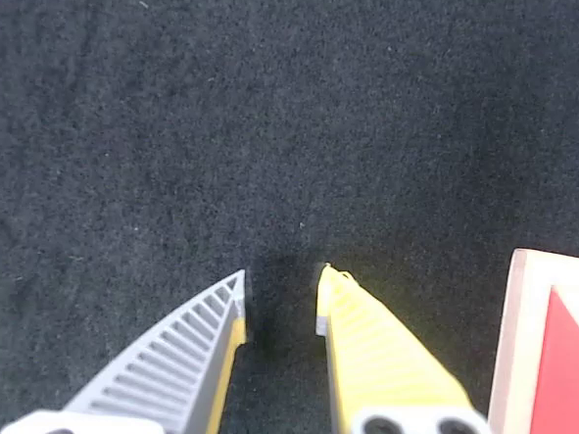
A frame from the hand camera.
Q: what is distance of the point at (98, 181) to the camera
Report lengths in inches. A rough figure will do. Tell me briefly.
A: Along the camera's viewing axis, the point at (98, 181) is 5 inches out.
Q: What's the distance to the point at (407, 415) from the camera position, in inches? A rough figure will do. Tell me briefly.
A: The distance from the camera to the point at (407, 415) is 3 inches.
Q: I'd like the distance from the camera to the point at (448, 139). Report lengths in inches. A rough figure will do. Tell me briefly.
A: From the viewpoint of this photo, the point at (448, 139) is 6 inches away.
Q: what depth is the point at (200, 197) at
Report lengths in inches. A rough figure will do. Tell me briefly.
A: The point at (200, 197) sits 6 inches from the camera.
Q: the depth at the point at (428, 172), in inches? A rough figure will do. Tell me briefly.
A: The camera is separated from the point at (428, 172) by 6 inches.
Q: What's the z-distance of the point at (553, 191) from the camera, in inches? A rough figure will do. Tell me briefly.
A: Seen from the camera, the point at (553, 191) lies at a depth of 6 inches.
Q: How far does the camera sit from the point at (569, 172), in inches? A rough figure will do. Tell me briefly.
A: Measured from the camera, the point at (569, 172) is 6 inches away.
